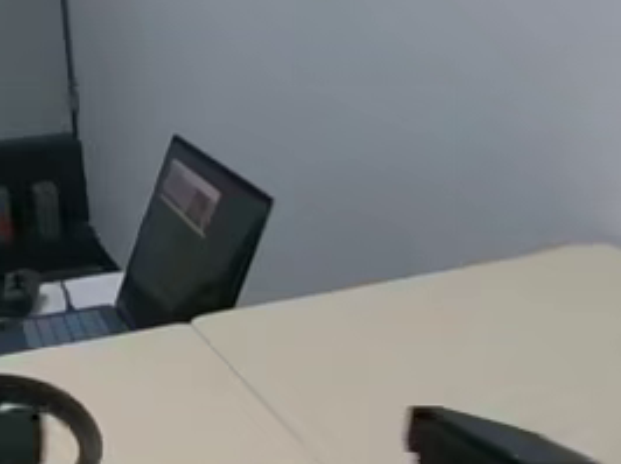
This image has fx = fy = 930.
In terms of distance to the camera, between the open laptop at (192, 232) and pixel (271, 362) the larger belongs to the open laptop at (192, 232).
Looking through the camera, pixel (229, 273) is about 0.893 m away.
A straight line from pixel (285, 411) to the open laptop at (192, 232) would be 0.396 m long.
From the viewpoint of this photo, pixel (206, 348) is 0.688 m away.
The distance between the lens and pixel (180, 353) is 0.679 m.
